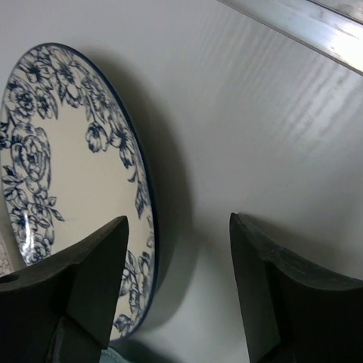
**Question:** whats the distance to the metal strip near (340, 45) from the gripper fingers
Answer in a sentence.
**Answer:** From the fingertips, the distance to the metal strip near (340, 45) comes to 10.1 cm.

